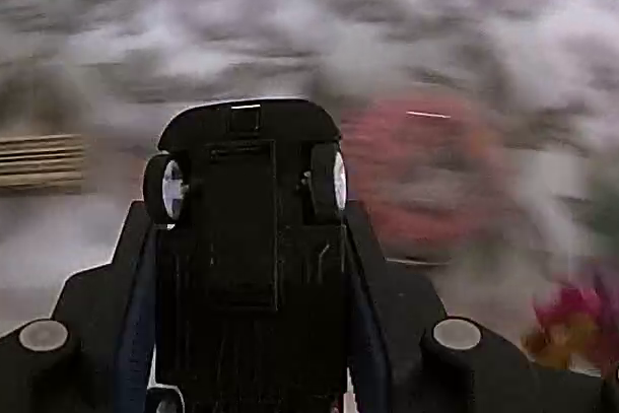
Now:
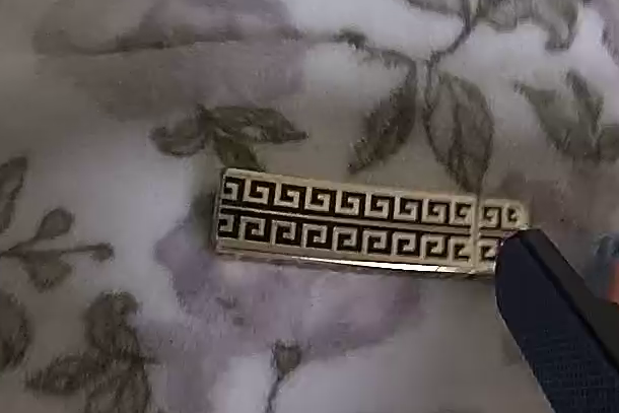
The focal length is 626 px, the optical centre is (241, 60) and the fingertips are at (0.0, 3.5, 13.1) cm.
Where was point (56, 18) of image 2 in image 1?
out of view
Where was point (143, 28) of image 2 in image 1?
out of view
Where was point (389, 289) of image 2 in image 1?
[10, 204]
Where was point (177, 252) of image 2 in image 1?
out of view
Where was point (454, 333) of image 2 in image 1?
[55, 226]
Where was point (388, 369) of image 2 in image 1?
[14, 253]
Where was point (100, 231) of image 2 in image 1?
out of view
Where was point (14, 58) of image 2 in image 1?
out of view
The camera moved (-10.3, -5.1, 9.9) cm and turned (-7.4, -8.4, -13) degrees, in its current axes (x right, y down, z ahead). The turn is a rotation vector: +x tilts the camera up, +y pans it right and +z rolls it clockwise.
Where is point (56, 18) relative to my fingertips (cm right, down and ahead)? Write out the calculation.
Same point in image 1: out of view, so can't triangulate
Depth by eye ≈ 17.7 cm
Right of the camera ≈ -5.4 cm
Down from the camera ≈ -1.2 cm
From the fingertips = (right, down, depth) - fingertips = (-5.4, -1.2, 17.7) - (0.0, 3.5, 13.1) = (-5.4, -4.7, 4.6) cm
Between the fingers? no
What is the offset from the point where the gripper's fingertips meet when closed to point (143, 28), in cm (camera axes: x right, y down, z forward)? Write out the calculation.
Same point in image 1: out of view, so can't triangulate
Depth by eye ≈ 17.7 cm
Right of the camera = (x - centre x) * depth / focal length = (143 - 241) * 17.7 / 626 = -2.8 cm
Down from the camera = (y - centre y) * depth / focal length = (28 - 60) * 17.7 / 626 = -0.9 cm
From the fingertips = (right, down, depth) - fingertips = (-2.8, -0.9, 17.7) - (0.0, 3.5, 13.1) = (-2.8, -4.4, 4.6) cm
Between the fingers? no
